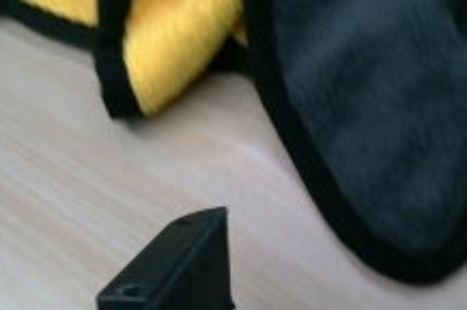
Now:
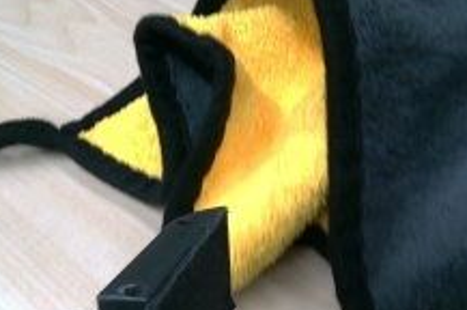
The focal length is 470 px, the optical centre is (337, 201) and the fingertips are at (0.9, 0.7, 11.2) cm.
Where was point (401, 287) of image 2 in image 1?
[312, 73]
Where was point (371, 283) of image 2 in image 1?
[285, 74]
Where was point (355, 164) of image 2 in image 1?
out of view
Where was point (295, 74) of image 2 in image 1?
out of view
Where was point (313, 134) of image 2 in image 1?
out of view
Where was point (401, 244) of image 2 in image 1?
[312, 46]
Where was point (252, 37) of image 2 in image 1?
out of view
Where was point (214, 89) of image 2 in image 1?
out of view
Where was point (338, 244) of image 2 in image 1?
[255, 46]
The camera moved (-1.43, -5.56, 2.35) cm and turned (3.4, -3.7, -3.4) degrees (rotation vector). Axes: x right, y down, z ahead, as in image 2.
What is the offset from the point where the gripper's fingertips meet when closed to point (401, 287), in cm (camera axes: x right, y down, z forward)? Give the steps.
Match in image 1: (312, 73)
Lens distortion: small
Corrected for the turn = (312, 73) rotated by (-3.4, 3.7, 3.4) degrees = (349, 102)
Parallax in y = 102 - 287 = -185 px
Pixels from centre = 102 - 201 = -99 px
Depth = (focal length * move down - pixels from centre * move ahead) / parallax = (470 * (-5.56) - (-99) * 2.35) / (-185) = (-2613.2 - (-232.65)) / (-185) = -2380.55 / (-185) = 12.9 cm
Right of the camera = (x - centre x) * depth / focal length = (401 - 337) * 12.9 / 470 = 1.8 cm
Down from the camera = (y - centre y) * depth / focal length = (287 - 201) * 12.9 / 470 = 2.4 cm
Offset = (right, down, depth) - fingertips = (1.8, 2.4, 12.9) - (0.9, 0.7, 11.2) = (0.9, 1.7, 1.7) cm
Between the fingers? no
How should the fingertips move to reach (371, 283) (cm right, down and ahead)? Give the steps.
Match in image 1: (285, 74)
Lens distortion: small
Corrected for the turn = (285, 74) rotated by (-3.4, 3.7, 3.4) degrees = (323, 102)
Parallax in y = 102 - 283 = -181 px
Pixels from centre = 102 - 201 = -99 px
Depth = (focal length * move down - pixels from centre * move ahead) / parallax = (470 * (-5.56) - (-99) * 2.35) / (-181) = (-2613.2 - (-232.65)) / (-181) = -2380.55 / (-181) = 13.2 cm
Right of the camera = (x - centre x) * depth / focal length = (371 - 337) * 13.2 / 470 = 1.0 cm
Down from the camera = (y - centre y) * depth / focal length = (283 - 201) * 13.2 / 470 = 2.3 cm
Offset = (right, down, depth) - fingertips = (1.0, 2.3, 13.2) - (0.9, 0.7, 11.2) = (0.1, 1.6, 2.0) cm
Between the fingers? no
